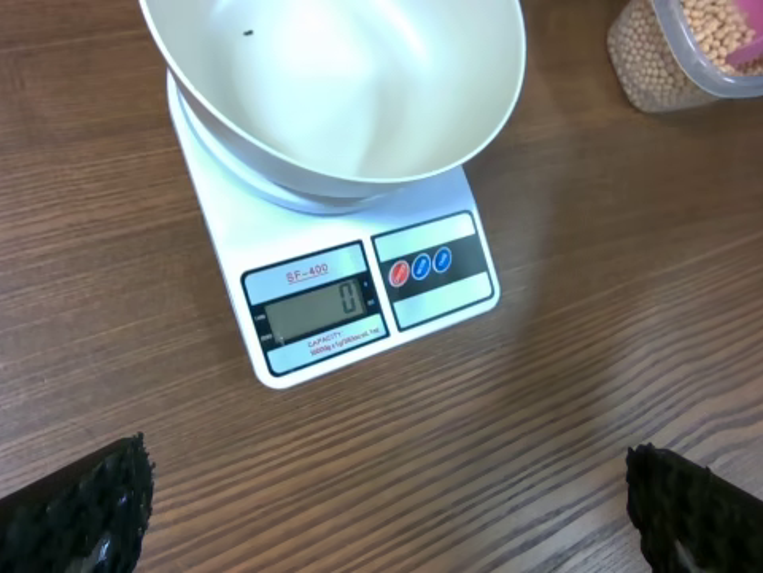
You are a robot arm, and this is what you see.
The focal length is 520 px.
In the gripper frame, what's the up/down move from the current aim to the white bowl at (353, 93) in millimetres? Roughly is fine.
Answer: 44 millimetres up
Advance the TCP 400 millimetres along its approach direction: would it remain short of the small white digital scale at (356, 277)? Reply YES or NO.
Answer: NO
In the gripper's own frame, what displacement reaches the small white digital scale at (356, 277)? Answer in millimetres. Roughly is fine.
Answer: 24 millimetres left, 46 millimetres down and 182 millimetres forward
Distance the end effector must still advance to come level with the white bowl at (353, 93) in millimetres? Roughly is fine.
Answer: 224 millimetres
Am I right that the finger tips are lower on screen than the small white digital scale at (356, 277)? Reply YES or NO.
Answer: YES
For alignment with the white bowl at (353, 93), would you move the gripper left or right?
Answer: left
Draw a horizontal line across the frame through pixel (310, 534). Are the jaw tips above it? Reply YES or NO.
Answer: YES
